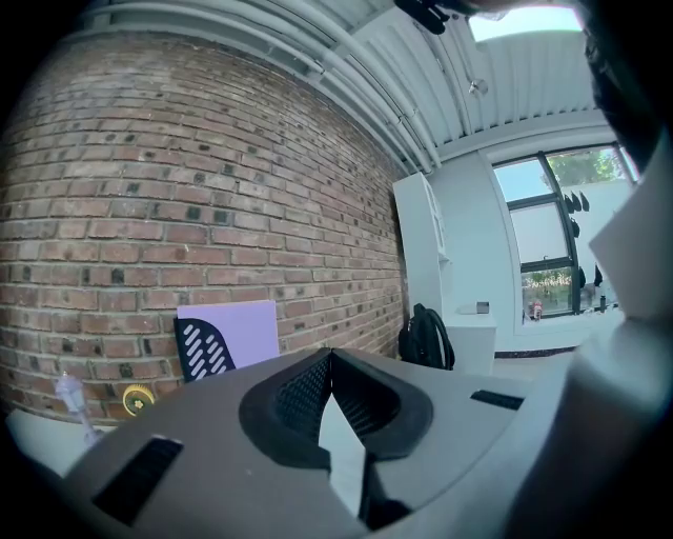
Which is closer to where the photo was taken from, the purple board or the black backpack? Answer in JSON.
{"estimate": "purple board"}
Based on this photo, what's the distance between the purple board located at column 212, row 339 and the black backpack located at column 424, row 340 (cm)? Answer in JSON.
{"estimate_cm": 88.1}
